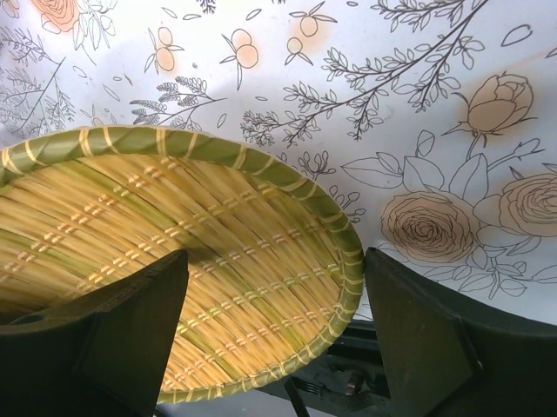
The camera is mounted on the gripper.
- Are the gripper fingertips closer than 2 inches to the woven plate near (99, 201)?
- No
